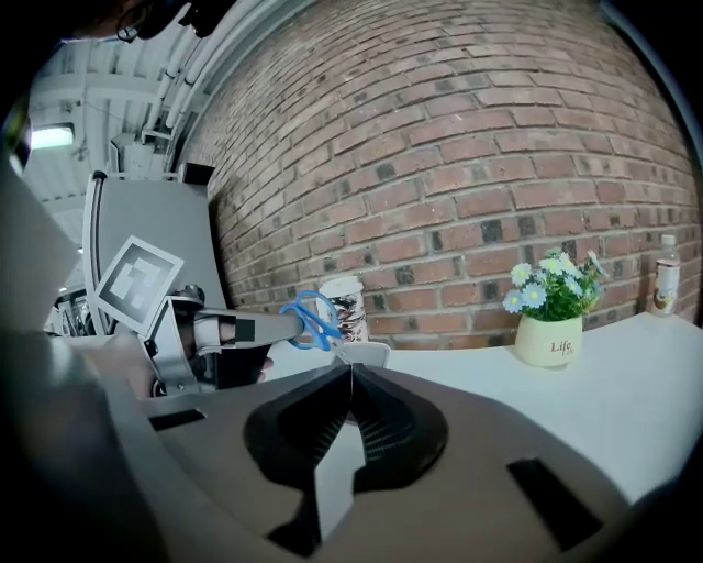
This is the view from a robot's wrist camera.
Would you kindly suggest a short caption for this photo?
A gripper at work over a white table beside a brick wall.
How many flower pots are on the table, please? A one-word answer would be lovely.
One
Which is closer to the camera if you compare point <386, 164> and the point at <367, 354>?
point at <367, 354>
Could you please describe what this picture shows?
A wide-angle view from a gripper holding a thin white piece, with blue-handled scissors, a patterned cup, a potted plant with flowers and a bottle near a brick wall.
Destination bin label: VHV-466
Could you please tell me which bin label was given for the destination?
The destination bin label is VHV-466.
